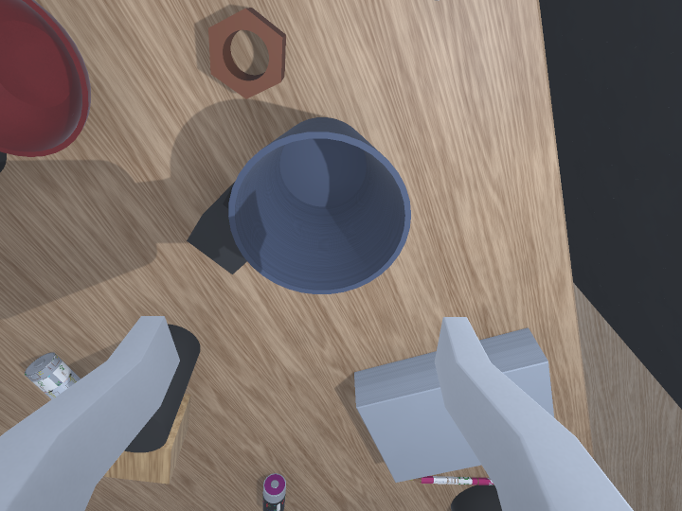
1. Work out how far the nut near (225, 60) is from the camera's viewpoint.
22 cm
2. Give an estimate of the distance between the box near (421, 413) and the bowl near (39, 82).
36 cm
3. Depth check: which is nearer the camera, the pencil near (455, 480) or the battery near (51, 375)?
the battery
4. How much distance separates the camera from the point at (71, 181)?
27 cm
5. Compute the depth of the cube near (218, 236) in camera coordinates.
26 cm
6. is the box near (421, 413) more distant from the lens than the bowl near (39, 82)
yep
